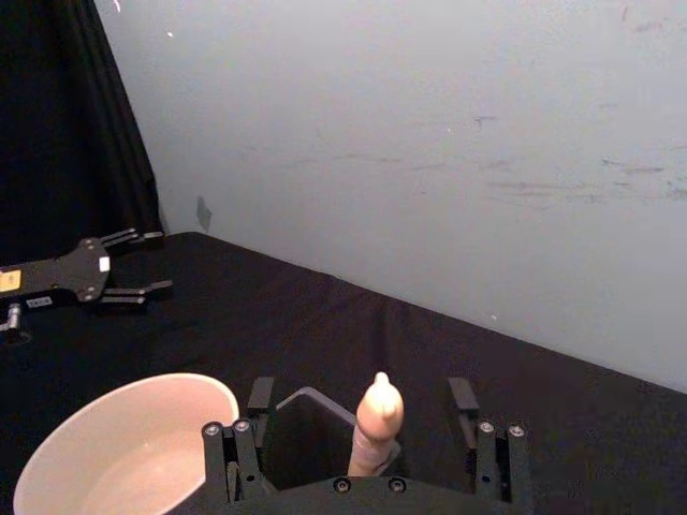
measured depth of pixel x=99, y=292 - 14.5in
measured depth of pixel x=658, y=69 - 11.3in
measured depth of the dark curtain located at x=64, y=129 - 34.7in
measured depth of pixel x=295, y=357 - 17.8in
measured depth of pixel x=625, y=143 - 12.5in
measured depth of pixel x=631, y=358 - 14.6in
